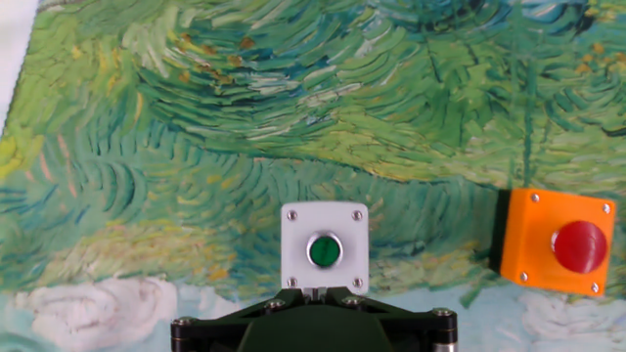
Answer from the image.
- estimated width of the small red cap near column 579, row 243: 0.040m
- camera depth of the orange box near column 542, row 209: 0.359m
